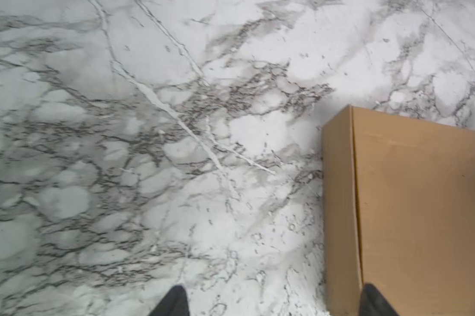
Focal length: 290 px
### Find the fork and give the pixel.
I can't see the fork here.

### box visible? Answer yes or no.
yes

